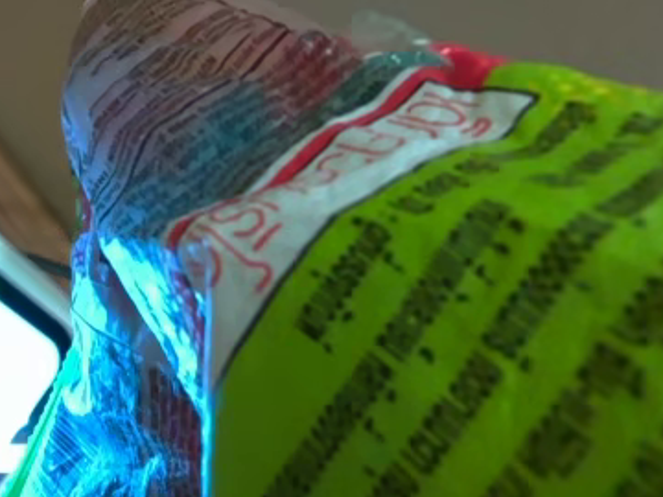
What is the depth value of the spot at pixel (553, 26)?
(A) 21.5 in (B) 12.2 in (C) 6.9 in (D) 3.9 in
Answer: C
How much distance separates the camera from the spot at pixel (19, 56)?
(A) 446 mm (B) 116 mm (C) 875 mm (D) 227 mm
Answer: D
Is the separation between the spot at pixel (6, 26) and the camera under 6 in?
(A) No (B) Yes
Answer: A
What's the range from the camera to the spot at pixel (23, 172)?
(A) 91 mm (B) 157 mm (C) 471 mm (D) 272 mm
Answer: D
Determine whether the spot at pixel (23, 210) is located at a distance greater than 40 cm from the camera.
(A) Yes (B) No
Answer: B
